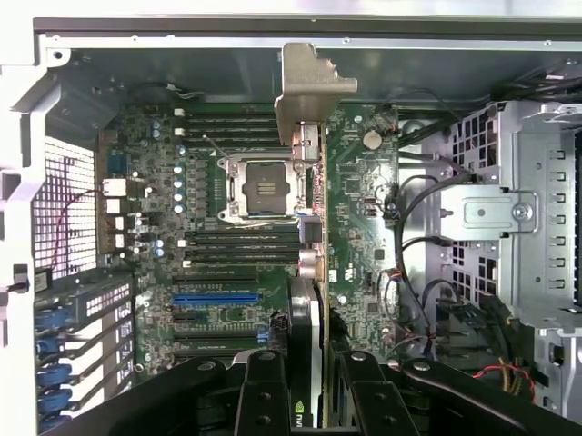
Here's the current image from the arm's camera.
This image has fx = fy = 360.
> Length of the straight line joining the square silver processor socket at (x=258, y=185) and the green motherboard at (x=363, y=237)? Measure in millimeters.
125
> The silver metal end bracket at (x=314, y=81) — depth? Measure in millimeters.
124
> i need the depth for the green motherboard at (x=363, y=237)
Measure in millimeters.
387
> How far is pixel (x=25, y=294) from where the picture was taken? Measure in millimeters.
230
> What's the front-to-back distance from pixel (x=91, y=290) to the square silver processor socket at (x=258, y=185), relative to the camera? Measure in millimeters.
82
> how far between the silver metal end bracket at (x=314, y=81) and pixel (x=185, y=162)
Measure in millimeters.
281
> In terms of distance to the camera, which is greater: pixel (x=185, y=162) or pixel (x=501, y=366)?
pixel (x=185, y=162)
